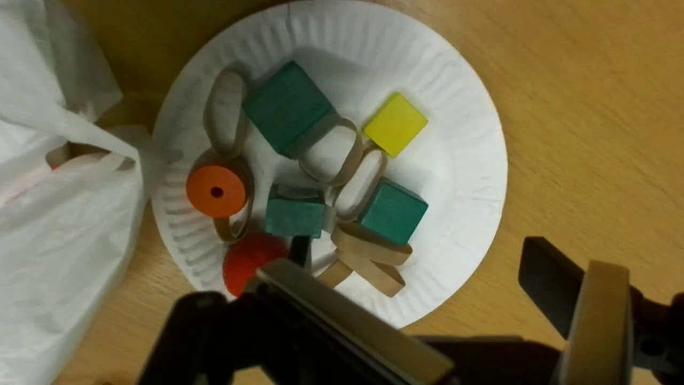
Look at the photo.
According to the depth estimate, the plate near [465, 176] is twenty-six centimetres from the camera.
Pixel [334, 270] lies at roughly twenty-six centimetres from the camera.
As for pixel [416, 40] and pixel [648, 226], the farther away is pixel [648, 226].
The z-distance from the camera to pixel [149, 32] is twenty-three centimetres.
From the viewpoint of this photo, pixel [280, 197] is twenty-three centimetres away.
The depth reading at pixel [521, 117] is twenty-six centimetres.
